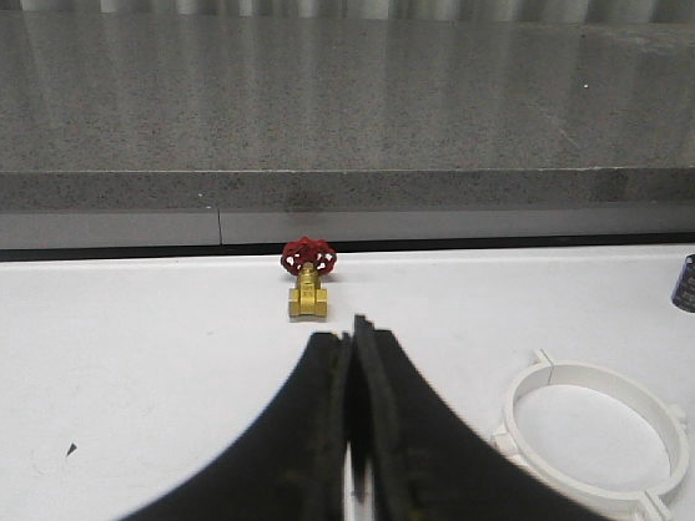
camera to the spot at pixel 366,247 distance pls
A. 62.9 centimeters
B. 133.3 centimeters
A.
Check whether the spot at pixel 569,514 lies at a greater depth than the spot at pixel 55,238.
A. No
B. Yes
A.
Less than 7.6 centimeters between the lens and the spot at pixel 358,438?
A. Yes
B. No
B.
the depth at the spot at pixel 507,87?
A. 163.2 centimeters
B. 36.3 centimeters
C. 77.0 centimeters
C.
